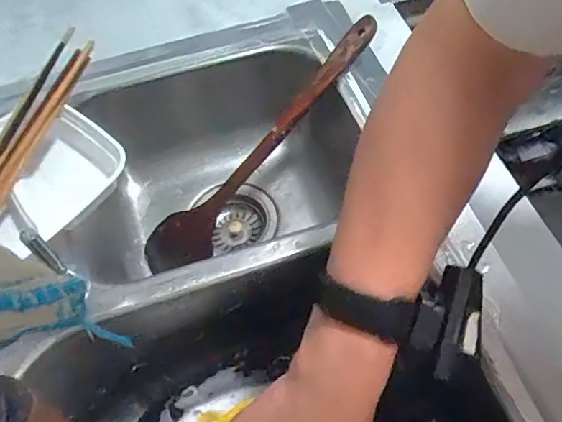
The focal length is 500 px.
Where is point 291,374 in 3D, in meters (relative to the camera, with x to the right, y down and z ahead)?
(0.007, 0.107, 0.326)

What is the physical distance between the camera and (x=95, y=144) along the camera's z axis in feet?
1.619

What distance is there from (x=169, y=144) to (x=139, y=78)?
90 millimetres

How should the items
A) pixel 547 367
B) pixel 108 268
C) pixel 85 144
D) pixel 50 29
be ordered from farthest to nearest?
pixel 50 29, pixel 108 268, pixel 85 144, pixel 547 367

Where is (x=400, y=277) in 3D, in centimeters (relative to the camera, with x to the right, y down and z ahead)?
(7.2, 4.0, 29.8)

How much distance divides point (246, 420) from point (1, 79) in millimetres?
493

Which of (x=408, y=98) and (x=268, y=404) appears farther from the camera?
(x=268, y=404)

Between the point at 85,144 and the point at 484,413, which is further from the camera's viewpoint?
the point at 85,144

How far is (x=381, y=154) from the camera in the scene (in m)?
0.282

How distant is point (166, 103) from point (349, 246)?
352mm

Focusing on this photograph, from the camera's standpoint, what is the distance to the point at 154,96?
0.562 m

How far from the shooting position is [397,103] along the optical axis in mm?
279

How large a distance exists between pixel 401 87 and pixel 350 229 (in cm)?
8.8

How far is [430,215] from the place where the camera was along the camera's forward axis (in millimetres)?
292

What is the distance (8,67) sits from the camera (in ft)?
2.155

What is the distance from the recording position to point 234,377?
0.497 m

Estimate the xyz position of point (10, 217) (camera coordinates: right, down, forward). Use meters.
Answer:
(-0.249, 0.006, 0.461)

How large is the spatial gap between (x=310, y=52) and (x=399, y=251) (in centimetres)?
35.9

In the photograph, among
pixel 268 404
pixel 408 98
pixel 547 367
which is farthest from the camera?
pixel 547 367

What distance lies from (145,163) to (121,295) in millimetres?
239

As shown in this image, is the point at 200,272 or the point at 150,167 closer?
the point at 200,272

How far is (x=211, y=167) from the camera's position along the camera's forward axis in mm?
655

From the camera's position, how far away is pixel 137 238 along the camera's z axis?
2.016 ft
